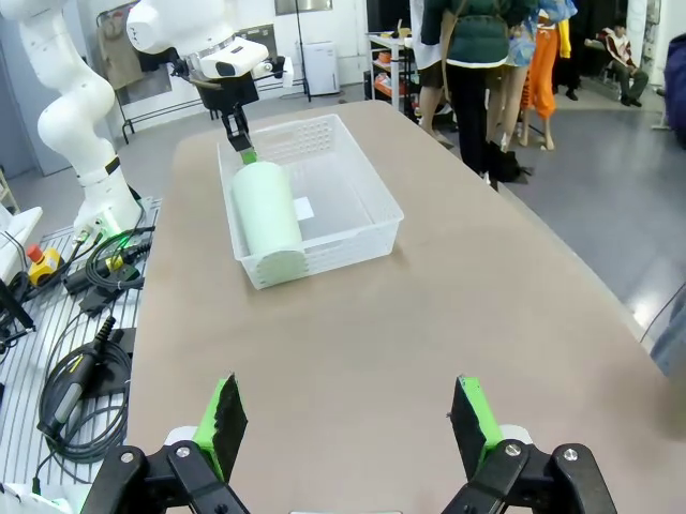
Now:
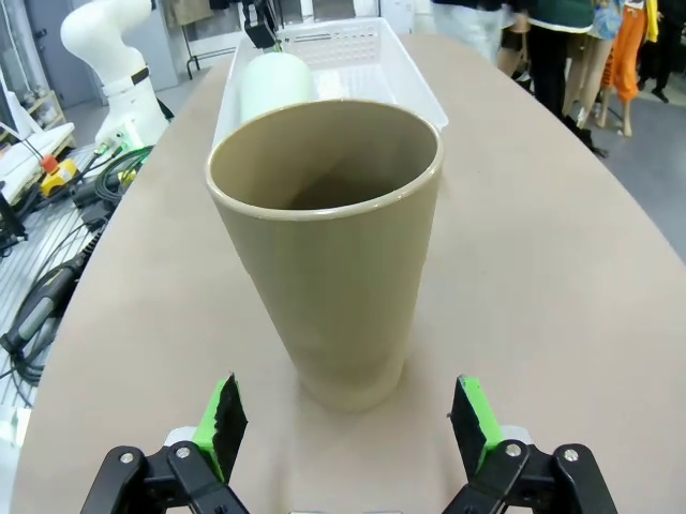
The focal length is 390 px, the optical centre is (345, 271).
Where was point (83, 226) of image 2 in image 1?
[82, 313]
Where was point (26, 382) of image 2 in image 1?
[69, 461]
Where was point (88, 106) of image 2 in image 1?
[29, 177]
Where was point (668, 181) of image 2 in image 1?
[593, 186]
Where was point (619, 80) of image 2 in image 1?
[537, 99]
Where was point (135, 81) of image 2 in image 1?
[109, 171]
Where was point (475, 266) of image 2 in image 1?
[436, 317]
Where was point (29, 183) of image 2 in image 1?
[13, 272]
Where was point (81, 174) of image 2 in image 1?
[69, 261]
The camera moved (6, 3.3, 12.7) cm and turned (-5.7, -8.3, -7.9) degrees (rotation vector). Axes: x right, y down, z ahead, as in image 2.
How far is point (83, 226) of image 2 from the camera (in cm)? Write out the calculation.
Match in image 1: (82, 313)
Lens distortion: too large to triangulate
Depth ≈ 64.2 cm
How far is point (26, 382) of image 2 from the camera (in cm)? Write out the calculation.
Match in image 1: (69, 461)
Lens distortion: too large to triangulate
Depth ≈ 40.2 cm
